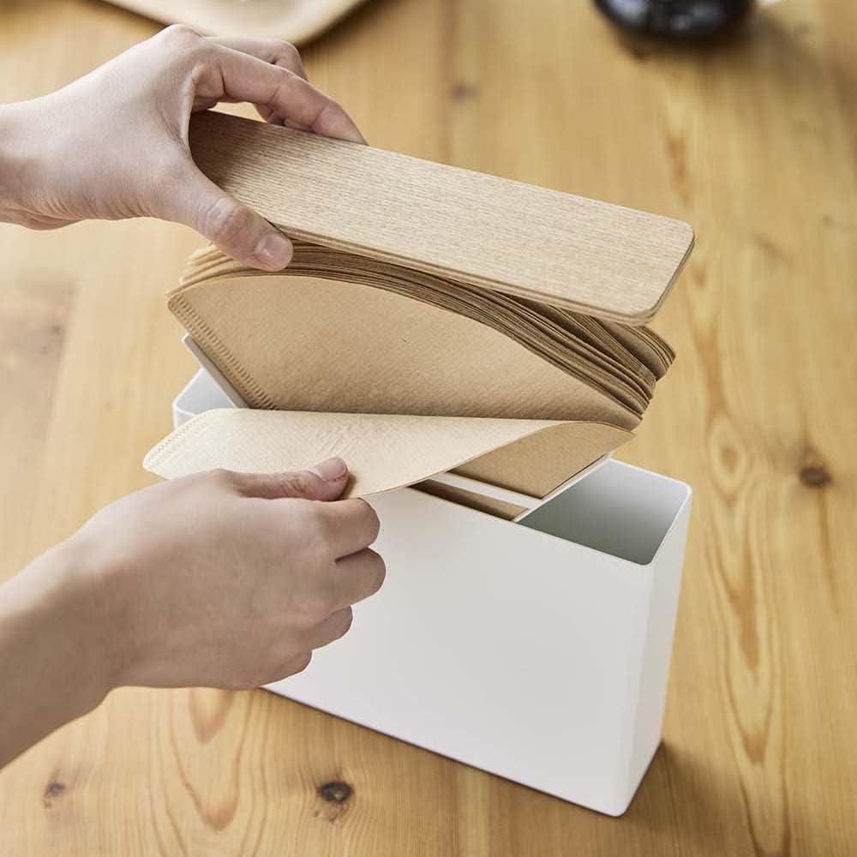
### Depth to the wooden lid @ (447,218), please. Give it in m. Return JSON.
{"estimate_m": 0.63}

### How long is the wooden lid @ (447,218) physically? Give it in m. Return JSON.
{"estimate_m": 0.15}

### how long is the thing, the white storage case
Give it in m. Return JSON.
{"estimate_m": 0.19}

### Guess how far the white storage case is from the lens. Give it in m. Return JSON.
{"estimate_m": 0.68}

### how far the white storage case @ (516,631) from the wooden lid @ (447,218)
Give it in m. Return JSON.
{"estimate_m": 0.15}

